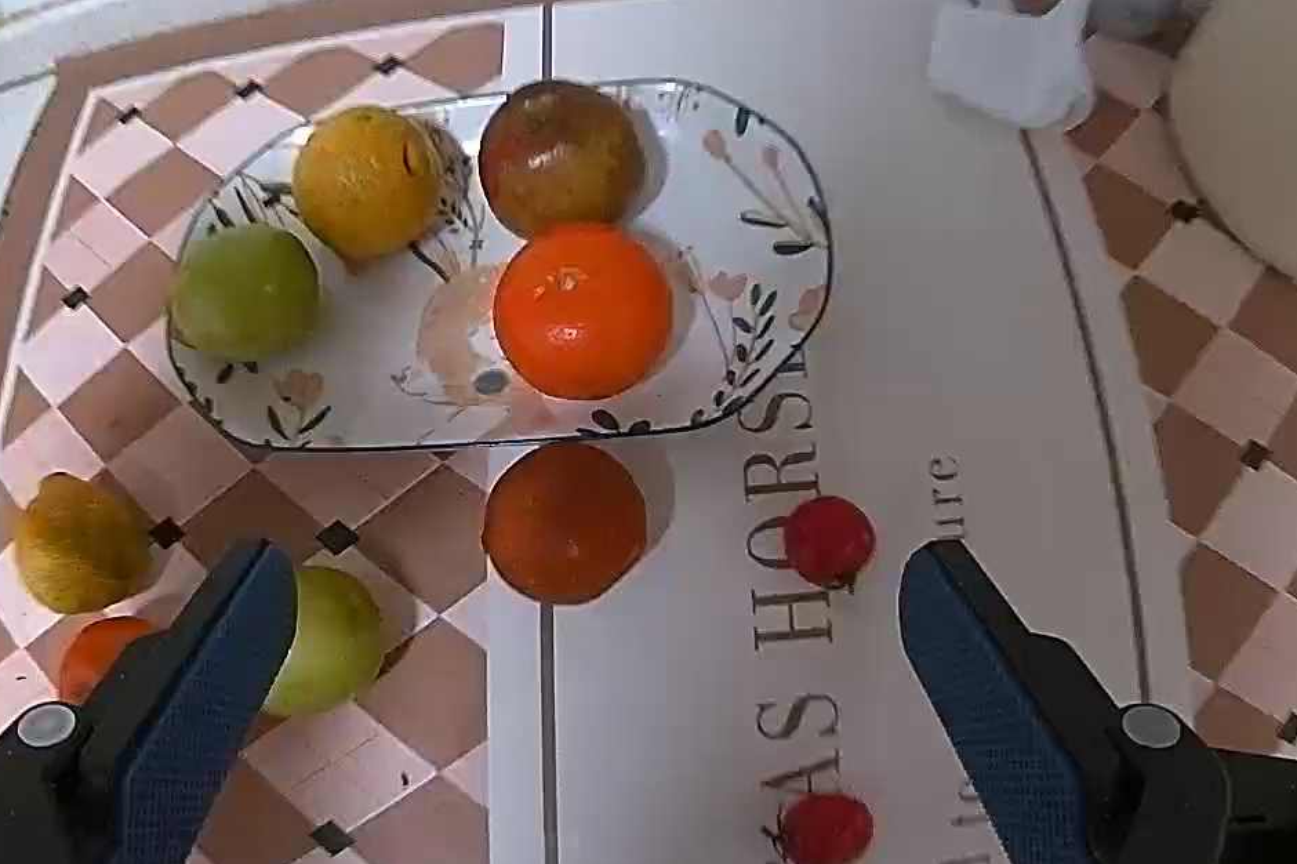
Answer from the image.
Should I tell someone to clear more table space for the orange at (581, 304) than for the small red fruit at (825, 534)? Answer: yes
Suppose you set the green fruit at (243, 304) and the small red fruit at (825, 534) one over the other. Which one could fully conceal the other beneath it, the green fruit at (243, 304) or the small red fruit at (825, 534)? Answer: the green fruit
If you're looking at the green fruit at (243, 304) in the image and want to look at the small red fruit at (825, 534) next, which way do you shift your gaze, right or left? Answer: right
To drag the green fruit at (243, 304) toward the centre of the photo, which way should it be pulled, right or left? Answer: right
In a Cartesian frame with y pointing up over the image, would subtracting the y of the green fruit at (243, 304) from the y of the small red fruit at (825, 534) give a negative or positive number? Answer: negative
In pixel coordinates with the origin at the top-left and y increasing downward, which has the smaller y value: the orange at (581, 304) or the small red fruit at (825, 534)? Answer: the orange
